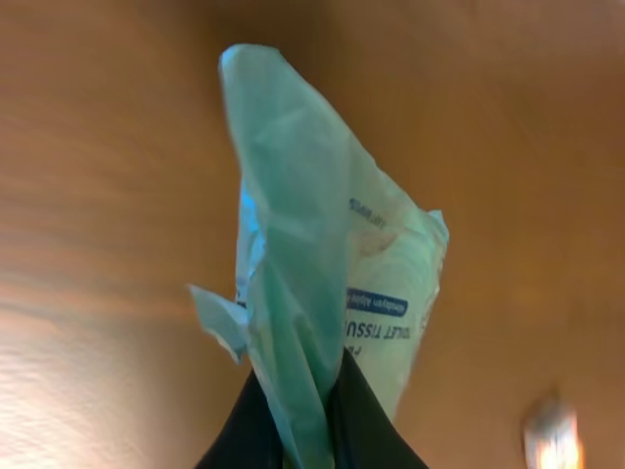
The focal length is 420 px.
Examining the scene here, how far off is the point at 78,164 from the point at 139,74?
0.207 feet

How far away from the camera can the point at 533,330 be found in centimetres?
44.6

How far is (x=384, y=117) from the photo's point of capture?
1.064ft

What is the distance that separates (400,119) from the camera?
332 millimetres

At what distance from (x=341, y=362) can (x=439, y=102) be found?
31.2cm

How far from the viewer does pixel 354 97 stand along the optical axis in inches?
12.21

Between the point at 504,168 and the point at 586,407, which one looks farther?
the point at 586,407

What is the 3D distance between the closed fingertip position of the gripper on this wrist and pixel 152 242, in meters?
0.192

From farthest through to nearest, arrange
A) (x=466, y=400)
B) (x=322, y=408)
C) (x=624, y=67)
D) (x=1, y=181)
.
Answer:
(x=624, y=67), (x=466, y=400), (x=1, y=181), (x=322, y=408)

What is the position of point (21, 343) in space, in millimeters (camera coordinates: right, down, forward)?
(-166, 62, 233)

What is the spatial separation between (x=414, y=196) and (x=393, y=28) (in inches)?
5.09

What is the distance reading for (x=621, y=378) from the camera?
1.774ft

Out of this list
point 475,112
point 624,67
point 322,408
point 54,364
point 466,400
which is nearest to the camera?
point 322,408

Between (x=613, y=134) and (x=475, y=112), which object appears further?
(x=613, y=134)

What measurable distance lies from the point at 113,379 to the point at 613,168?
52.7cm

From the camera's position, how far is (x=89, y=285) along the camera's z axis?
24.5cm

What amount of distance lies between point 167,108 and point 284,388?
22.3 cm

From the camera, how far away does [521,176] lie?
40.5 centimetres

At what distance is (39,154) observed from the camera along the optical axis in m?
0.224

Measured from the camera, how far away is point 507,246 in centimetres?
41.0

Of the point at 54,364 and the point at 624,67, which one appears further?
the point at 624,67

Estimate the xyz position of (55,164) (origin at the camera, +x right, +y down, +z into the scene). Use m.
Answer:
(-0.144, -0.039, 0.228)

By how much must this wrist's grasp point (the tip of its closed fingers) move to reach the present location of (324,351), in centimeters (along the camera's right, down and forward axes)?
(0.6, -1.3, -1.8)

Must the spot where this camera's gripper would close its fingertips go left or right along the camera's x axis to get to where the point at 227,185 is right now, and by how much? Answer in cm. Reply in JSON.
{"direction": "left", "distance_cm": 5.2}

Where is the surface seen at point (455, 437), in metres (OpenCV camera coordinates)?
(0.138, 0.197, 0.414)

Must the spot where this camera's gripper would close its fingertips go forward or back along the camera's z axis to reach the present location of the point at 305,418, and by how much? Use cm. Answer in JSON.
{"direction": "back", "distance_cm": 2.5}

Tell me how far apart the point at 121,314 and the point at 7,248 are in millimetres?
73
